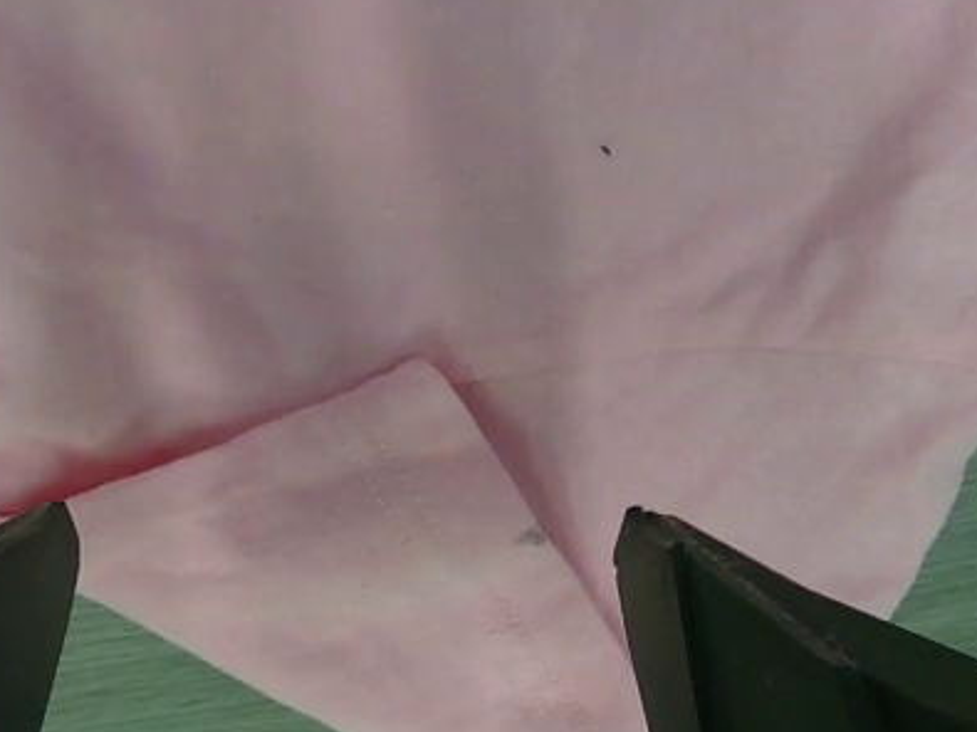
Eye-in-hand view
**Question:** How much space is there between your fingertips and the pink cloth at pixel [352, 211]?
**Answer:** 6.7 cm

